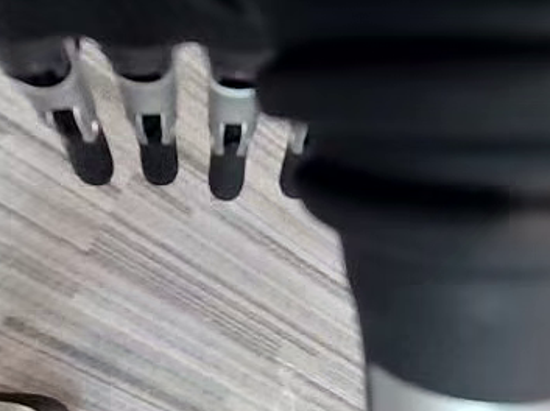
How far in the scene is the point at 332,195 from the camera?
0.074 m

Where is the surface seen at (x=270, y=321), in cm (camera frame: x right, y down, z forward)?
(-0.8, 16.6, 65.4)

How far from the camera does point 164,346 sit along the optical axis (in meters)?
0.569

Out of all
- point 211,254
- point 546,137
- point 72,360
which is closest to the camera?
point 546,137

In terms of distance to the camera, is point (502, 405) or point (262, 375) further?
point (262, 375)

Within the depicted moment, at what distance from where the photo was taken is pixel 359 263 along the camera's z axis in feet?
0.253

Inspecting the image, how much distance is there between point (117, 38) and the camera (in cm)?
8.1

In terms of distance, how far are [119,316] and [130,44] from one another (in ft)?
1.708

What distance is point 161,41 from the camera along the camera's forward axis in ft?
0.268

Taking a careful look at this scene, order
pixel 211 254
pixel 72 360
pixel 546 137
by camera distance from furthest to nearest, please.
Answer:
pixel 211 254 → pixel 72 360 → pixel 546 137

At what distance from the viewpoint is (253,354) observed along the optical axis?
0.628 m

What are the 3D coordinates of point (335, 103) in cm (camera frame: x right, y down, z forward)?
(0.8, -1.4, 7.2)

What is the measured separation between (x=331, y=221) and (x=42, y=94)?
0.341 ft

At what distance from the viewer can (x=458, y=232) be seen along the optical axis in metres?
0.072

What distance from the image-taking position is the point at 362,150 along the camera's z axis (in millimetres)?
74

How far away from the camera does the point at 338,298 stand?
722 mm

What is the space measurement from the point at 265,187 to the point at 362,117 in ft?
2.075

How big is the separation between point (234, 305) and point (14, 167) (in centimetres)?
32.6

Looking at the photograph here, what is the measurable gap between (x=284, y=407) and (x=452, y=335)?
61.4 cm

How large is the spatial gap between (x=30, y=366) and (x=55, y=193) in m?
0.207

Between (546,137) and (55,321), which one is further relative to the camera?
(55,321)

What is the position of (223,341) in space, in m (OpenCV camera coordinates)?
(-0.071, 0.185, 0.611)
